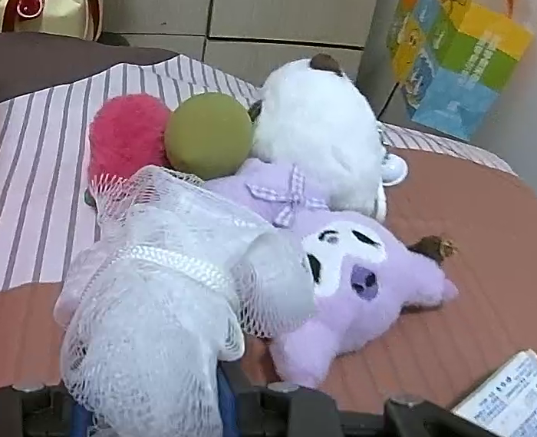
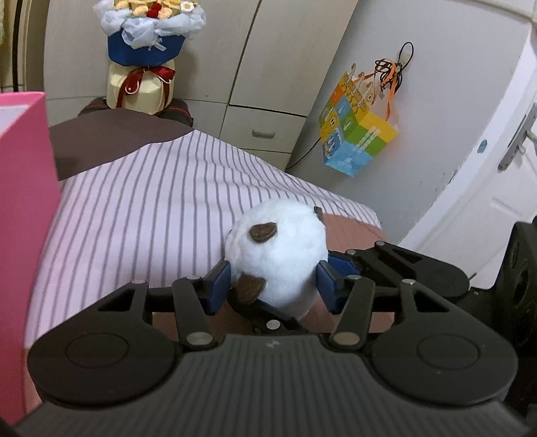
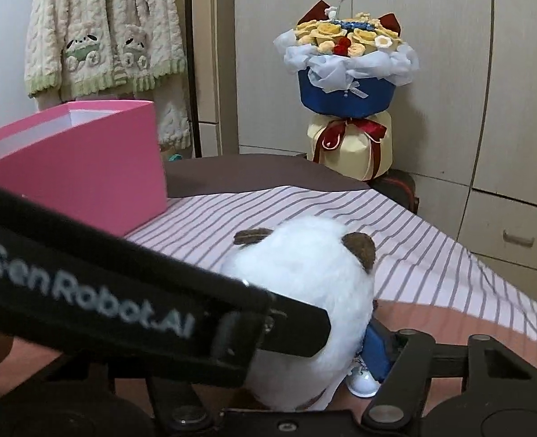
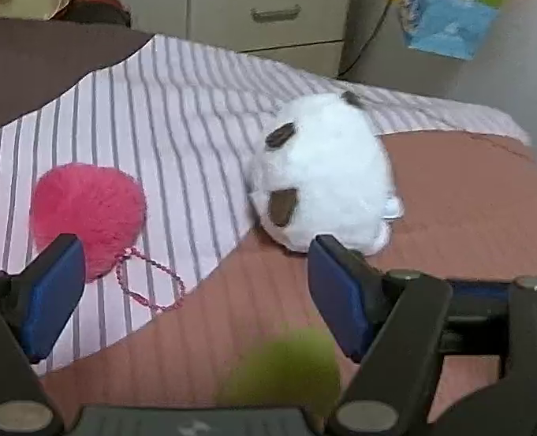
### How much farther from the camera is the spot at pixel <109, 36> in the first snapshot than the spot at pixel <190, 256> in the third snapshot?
25.5 in.

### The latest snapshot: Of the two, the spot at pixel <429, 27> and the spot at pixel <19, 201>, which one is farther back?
The spot at pixel <429, 27>.

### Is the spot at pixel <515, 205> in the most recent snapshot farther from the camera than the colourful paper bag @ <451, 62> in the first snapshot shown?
No.

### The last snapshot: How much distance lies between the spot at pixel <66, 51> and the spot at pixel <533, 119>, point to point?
23.5 in.

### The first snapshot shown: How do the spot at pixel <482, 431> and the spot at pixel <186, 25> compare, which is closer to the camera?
The spot at pixel <482, 431>.

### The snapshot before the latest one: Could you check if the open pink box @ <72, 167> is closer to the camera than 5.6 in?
No.

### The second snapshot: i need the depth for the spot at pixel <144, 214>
8.2 in.

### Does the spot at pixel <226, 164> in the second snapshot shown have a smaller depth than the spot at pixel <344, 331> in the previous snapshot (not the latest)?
No.

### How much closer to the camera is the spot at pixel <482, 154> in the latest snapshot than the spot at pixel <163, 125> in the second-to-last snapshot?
31.2 in.

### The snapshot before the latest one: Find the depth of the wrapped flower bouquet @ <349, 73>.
21.4 in.

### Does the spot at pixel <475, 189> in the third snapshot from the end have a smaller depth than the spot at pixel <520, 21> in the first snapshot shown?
Yes.

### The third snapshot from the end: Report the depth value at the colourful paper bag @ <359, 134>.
22.7 in.

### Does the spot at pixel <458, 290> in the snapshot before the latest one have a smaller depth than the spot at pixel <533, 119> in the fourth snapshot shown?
Yes.

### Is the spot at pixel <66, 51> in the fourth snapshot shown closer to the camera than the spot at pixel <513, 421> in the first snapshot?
No.

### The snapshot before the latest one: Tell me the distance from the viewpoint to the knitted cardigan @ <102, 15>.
32.0 in.

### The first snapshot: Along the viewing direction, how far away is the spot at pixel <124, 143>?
10.2 in.

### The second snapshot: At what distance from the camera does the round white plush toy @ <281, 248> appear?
5.4 in.

